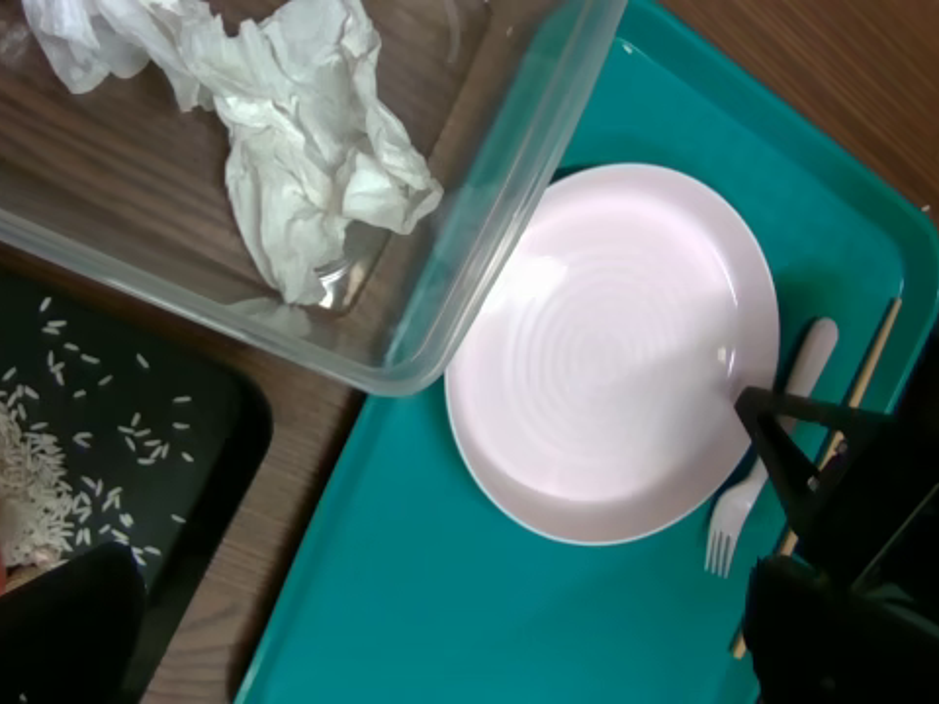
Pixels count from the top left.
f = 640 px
1. Where's the white plate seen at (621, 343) relative to the claw, left or right?
Right
2. which way to nudge the arm for the white fork, left or right
Right
3. Tell me how much farther the gripper must advance to line up with the white fork.
8.5 in
4. Please estimate how far the white plate lies ahead of the gripper tips along its pointing axis.
8.9 in
